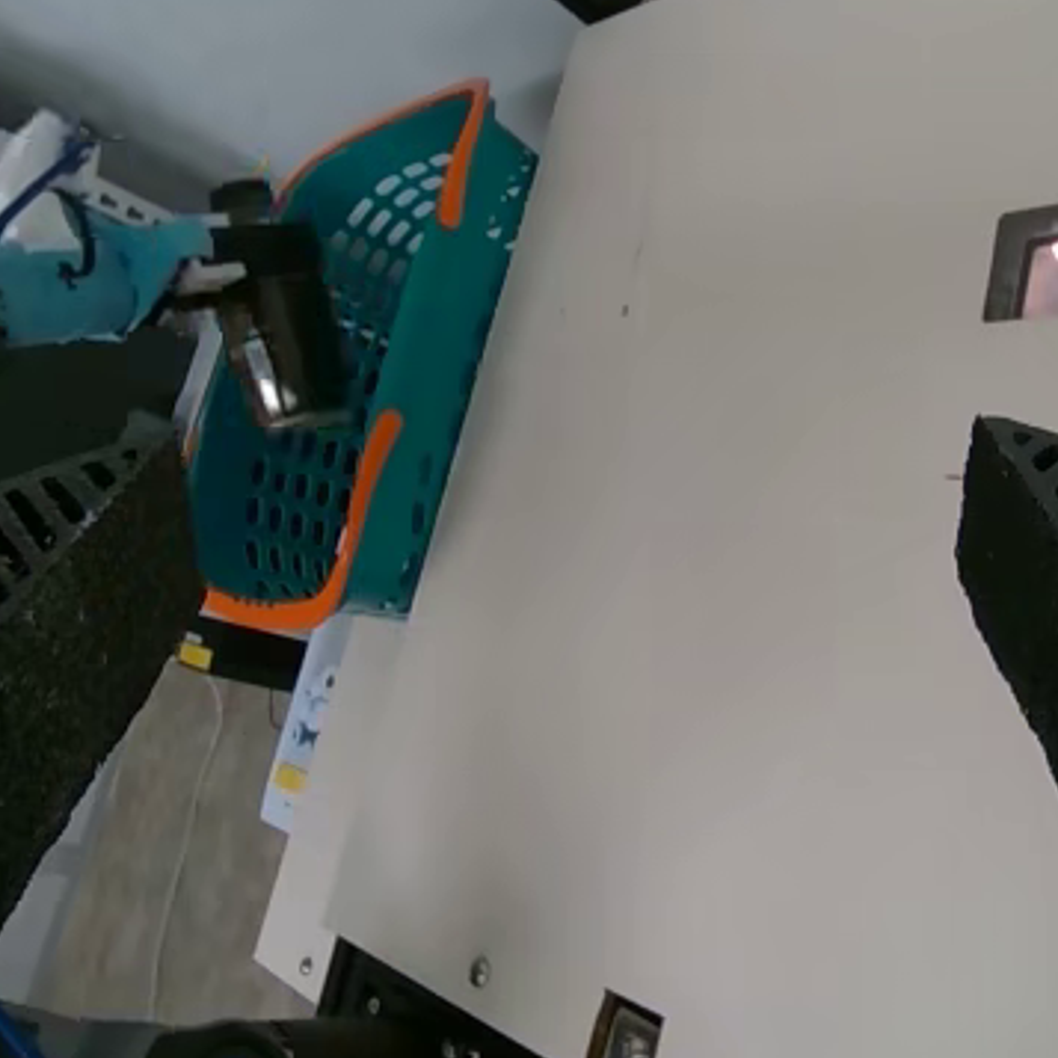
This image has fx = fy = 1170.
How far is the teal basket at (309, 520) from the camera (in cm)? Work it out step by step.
True span ≈ 39.5 cm
Edge pixels: (272, 629), (422, 102)
Apparent span = √((422 − 272)² + (629 − 102)²) = 548 px
Distance from the camera = focal length × true span / apparent span = 1170 × 39.5 / 548 = 84.3 cm
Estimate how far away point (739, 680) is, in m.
0.524
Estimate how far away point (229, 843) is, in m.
2.213
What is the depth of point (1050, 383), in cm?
46.0
